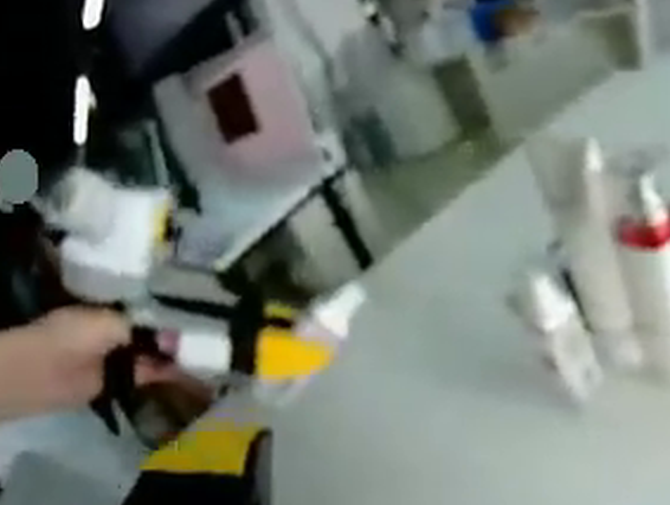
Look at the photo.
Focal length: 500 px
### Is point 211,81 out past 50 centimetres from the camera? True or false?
True

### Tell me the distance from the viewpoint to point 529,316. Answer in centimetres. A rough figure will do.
30 centimetres

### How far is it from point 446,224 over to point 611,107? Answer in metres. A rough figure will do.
0.43 metres

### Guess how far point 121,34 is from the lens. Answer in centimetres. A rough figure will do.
96 centimetres

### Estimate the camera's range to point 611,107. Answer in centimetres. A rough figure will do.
82 centimetres

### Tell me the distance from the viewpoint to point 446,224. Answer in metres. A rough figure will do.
0.73 metres

